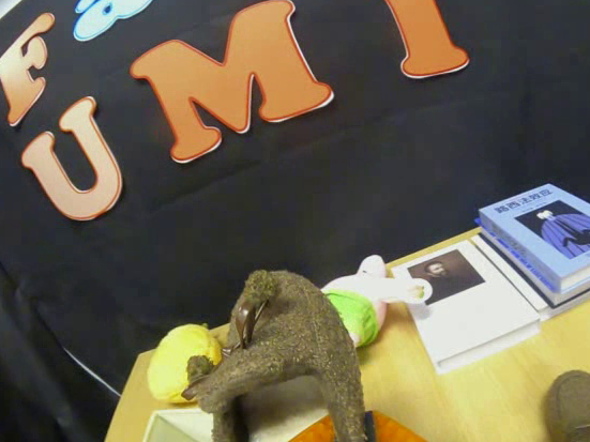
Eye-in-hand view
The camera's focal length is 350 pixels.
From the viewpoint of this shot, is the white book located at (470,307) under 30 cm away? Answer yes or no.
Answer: no
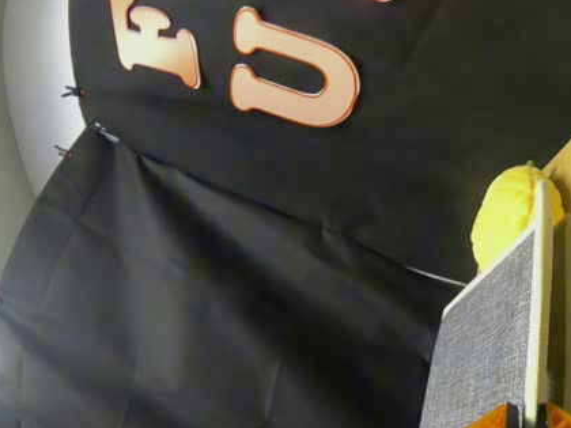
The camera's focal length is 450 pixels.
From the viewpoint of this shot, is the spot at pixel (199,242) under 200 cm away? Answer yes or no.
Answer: yes
